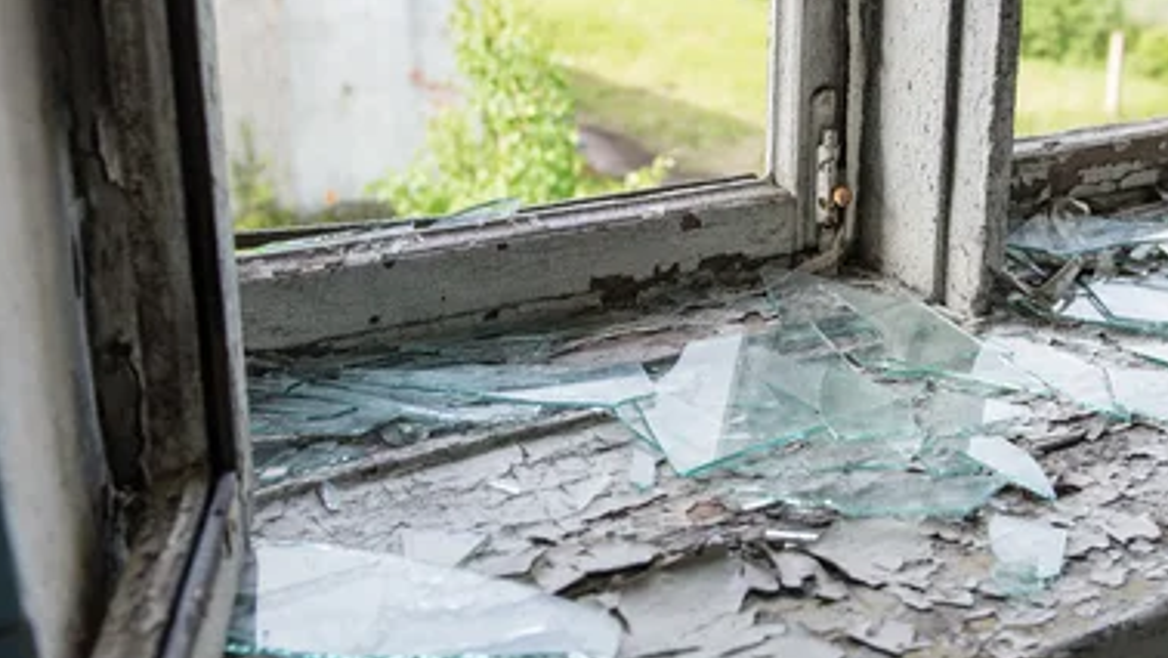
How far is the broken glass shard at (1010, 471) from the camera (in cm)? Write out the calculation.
Edges: (972, 436), (1055, 496)
Physical size ≈ 7.4 cm
Size in pixels = √((1055 - 972)² + (496 - 436)²) = 102 px
Focal length ≈ 1350 px
Depth = focal length · physical size / size in pixels = 1350 · 7.4 / 102 = 97.9 cm
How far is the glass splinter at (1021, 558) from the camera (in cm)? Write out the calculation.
Edges: (989, 547), (1067, 547)
Physical size ≈ 5.1 cm
Size in pixels = 1067 - 989 = 78 px
Depth = focal length · physical size / size in pixels = 1350 · 5.1 / 78 = 88.3 cm
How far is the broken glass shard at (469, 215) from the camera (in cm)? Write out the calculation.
Edges: (427, 226), (523, 203)
Physical size ≈ 8.7 cm
Size in pixels = √((523 - 427)² + (226 - 203)²) = 99 px
Depth = focal length · physical size / size in pixels = 1350 · 8.7 / 99 = 118.6 cm
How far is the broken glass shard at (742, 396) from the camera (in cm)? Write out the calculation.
Edges: (645, 426), (818, 369)
Physical size ≈ 14.0 cm
Size in pixels = √((818 - 645)² + (426 - 369)²) = 182 px
Depth = focal length · physical size / size in pixels = 1350 · 14.0 / 182 = 103.8 cm
